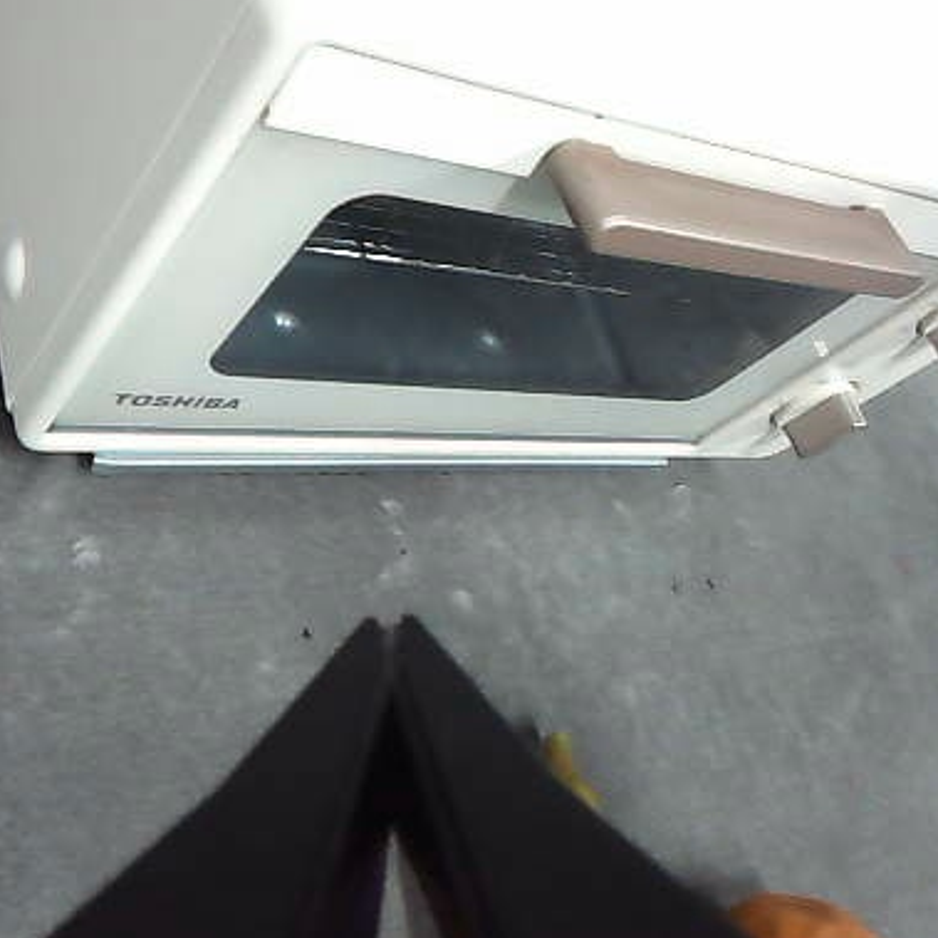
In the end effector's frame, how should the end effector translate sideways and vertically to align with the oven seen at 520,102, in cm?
right by 3 cm and up by 4 cm
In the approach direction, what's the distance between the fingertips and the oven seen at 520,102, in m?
approx. 0.15 m
